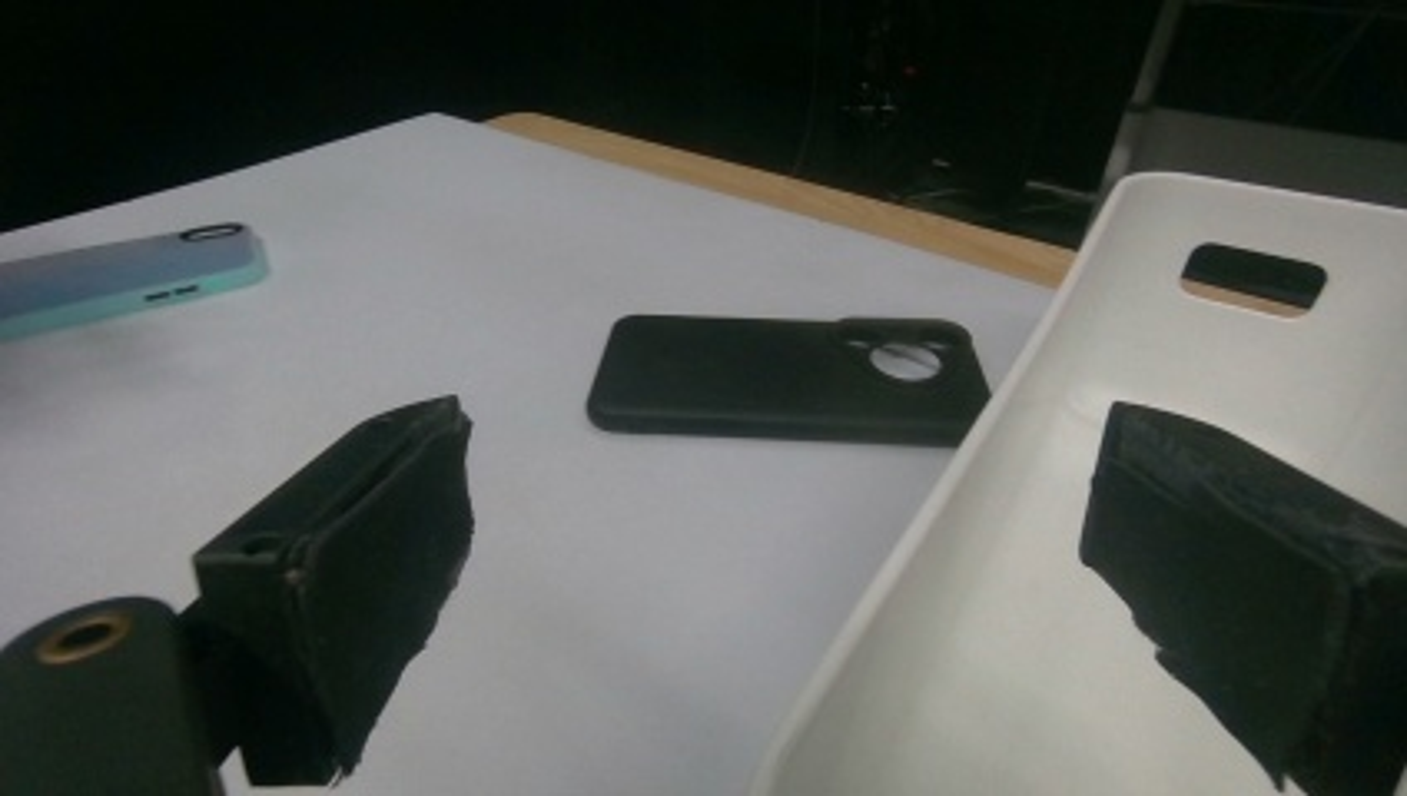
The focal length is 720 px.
Judging from the image, the black phone at (x=781, y=379) is about 0.160 meters long.
In this image, the depth of the black phone at (x=781, y=379) is roughly 0.299 meters.
The direct distance between the black phone at (x=781, y=379) and the teal-edged phone at (x=134, y=273) works out to 0.351 meters.
